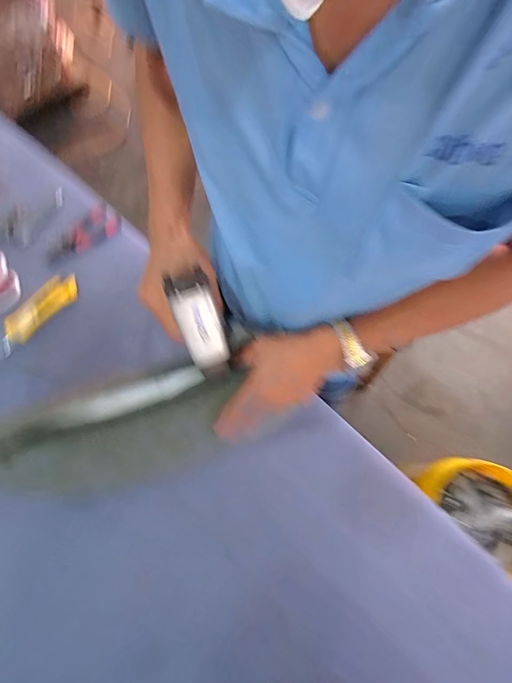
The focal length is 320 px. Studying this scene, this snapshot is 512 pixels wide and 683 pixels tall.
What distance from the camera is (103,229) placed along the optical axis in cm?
66.6

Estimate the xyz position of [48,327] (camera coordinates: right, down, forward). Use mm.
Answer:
(-368, -24, 573)

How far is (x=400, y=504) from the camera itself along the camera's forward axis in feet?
1.87

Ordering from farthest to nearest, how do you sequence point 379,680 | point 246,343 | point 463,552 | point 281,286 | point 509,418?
point 509,418 > point 463,552 > point 379,680 > point 246,343 > point 281,286

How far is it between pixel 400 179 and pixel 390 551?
59.8 centimetres

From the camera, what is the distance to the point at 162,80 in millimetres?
330

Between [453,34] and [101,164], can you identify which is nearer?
[453,34]

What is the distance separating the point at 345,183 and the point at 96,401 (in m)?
0.32

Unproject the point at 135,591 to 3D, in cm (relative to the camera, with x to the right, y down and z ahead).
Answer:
(-15.9, 32.9, 42.5)

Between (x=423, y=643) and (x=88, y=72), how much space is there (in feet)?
8.08

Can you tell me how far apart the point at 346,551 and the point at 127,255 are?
2.251ft

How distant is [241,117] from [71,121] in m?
1.91

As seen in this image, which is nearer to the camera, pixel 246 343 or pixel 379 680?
pixel 246 343

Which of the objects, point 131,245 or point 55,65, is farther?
point 55,65

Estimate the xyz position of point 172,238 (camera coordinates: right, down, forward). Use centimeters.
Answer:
(-8.9, -11.0, 34.7)

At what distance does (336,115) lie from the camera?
0.17 meters

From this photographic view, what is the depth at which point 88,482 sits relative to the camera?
1.422 ft

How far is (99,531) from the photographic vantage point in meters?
0.43

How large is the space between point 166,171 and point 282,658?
654 mm

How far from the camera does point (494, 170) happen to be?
0.17 meters

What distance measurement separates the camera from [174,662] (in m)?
0.41

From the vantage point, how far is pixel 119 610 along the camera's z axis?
1.354 ft

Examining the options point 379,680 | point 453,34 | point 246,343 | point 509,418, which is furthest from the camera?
point 509,418
